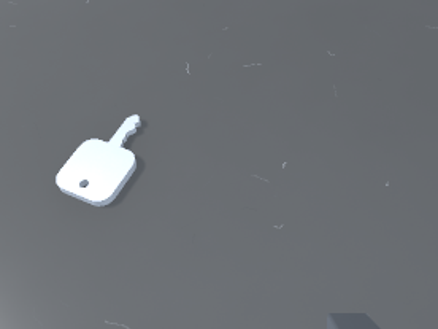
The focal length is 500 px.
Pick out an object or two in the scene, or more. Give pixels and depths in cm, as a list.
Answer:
- key (101, 167): 20.0 cm

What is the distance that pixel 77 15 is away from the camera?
10.65 inches

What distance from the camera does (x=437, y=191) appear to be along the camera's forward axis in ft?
0.599

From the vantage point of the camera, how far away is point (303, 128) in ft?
0.678

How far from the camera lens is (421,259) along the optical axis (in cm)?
16.7

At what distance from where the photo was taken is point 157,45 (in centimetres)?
24.8

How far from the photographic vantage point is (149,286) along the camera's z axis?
17.0 cm

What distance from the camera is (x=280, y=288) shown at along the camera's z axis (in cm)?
16.6
